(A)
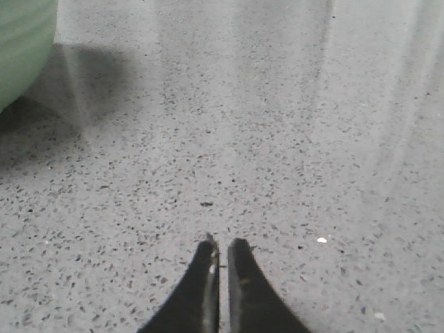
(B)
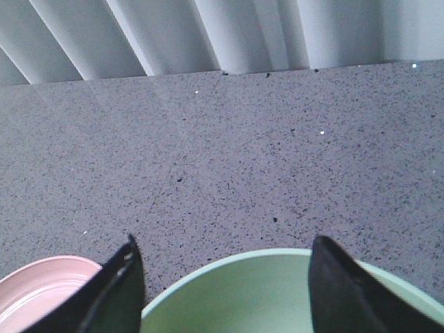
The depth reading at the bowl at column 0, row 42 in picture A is 0.189 m.
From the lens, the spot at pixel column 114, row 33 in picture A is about 0.385 m away.
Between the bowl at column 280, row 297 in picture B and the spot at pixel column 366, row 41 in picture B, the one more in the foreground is the bowl at column 280, row 297 in picture B.
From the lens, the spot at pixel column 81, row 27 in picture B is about 0.609 m away.
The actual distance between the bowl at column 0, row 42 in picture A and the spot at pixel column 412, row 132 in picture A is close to 0.232 m.
